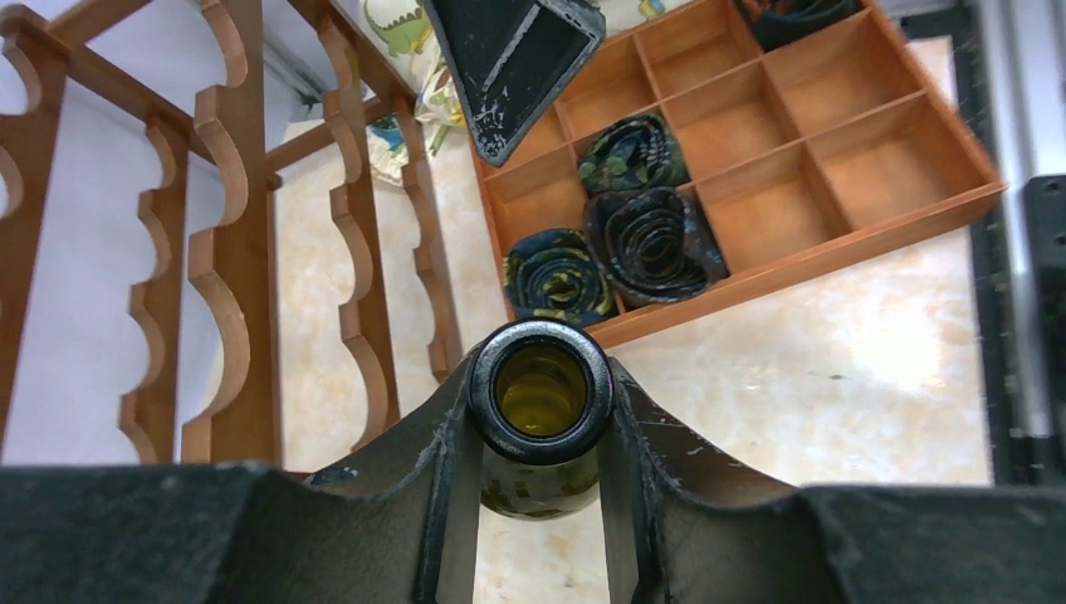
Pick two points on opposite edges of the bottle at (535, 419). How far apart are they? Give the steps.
Physical size ≈ 2.5 cm
Edges: (474, 419), (609, 419)
Size in the image = 609 - 474 = 135 px
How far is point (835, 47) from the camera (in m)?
0.43
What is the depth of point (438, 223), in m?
0.54
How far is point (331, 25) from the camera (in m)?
0.47
